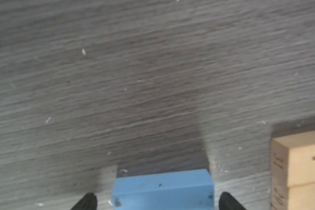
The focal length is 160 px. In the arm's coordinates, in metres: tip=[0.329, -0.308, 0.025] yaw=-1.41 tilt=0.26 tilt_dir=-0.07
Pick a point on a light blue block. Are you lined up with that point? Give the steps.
Light blue block: pixel (162, 200)
Spot straight below the gripper: (154, 203)
Error right in the picture ≈ 0.005 m
Error up in the picture ≈ 0.004 m
Picture right, in the arm's axes = (cos(yaw), sin(yaw)) = (cos(-1.41), sin(-1.41)) = (0.160, -0.987)
Picture up, in the arm's axes = (-sin(yaw), cos(yaw)) = (0.987, 0.160)
Move = error right × picture right + error up × picture up = 0.005 × (0.160, -0.987) + 0.004 × (0.987, 0.160) = (0.005, -0.004) m
Goal = tip + move = (0.329, -0.308) + (0.005, -0.004) = (0.334, -0.312) m
Length of the move = √(0.005² + (-0.004)²) = 0.006 m
Lined up (within 0.02 m)? 0.006 < 0.02, so yes
